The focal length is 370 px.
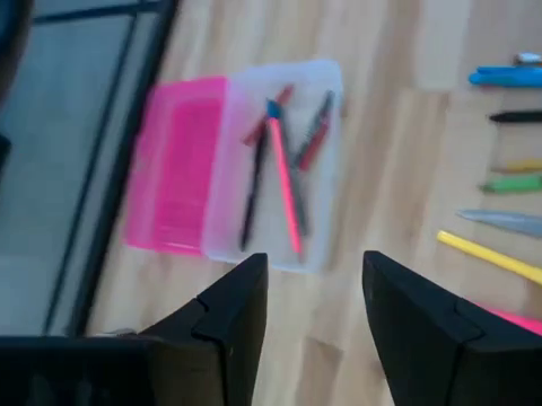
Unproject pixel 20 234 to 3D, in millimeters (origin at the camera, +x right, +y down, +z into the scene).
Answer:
(-1562, 195, 2318)

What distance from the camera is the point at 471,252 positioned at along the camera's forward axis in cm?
29.7

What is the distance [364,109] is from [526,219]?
179 mm

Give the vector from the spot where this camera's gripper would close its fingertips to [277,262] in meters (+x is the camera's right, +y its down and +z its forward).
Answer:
(-0.007, 0.042, 0.277)

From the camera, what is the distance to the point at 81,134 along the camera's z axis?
2.192m

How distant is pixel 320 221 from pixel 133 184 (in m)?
0.255

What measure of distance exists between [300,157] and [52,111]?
8.312 feet

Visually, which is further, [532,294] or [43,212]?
[43,212]

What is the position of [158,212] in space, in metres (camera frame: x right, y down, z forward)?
(-0.147, 0.013, 0.483)

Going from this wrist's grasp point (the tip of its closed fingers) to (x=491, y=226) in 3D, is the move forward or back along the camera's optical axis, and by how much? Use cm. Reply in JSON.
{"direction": "forward", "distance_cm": 18.9}

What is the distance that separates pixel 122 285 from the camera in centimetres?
49.8

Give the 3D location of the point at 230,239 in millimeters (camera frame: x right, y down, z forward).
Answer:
(-45, 42, 416)

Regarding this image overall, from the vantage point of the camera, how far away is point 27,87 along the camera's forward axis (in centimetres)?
262.7

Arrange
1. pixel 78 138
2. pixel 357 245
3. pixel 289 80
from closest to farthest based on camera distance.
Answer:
pixel 357 245 < pixel 289 80 < pixel 78 138

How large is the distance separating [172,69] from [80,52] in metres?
2.261

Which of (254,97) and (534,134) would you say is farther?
(254,97)

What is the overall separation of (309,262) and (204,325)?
0.312 metres

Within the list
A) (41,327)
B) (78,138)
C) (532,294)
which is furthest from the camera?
(78,138)

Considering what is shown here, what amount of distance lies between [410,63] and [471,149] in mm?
108

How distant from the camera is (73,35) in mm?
2448

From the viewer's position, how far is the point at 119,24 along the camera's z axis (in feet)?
7.266

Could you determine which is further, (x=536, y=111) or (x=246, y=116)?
(x=246, y=116)

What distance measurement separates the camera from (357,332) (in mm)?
335

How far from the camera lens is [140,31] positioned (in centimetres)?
209.4

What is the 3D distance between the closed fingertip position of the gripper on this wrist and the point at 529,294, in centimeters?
25.7

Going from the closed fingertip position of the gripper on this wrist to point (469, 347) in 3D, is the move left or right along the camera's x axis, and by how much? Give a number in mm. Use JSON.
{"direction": "right", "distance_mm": 17}

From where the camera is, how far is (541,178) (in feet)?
0.927
